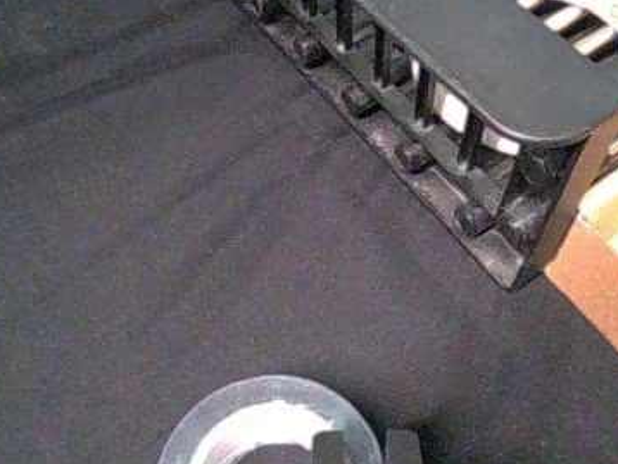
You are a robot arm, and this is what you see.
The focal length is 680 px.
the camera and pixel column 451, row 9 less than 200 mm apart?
yes
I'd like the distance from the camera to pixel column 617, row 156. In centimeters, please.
19.3 cm
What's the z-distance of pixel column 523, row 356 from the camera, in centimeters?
20.7 cm
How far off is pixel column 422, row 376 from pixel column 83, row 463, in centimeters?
10.4 cm
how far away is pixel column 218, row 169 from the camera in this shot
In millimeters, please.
254 mm
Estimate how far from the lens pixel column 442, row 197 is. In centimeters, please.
23.3 cm
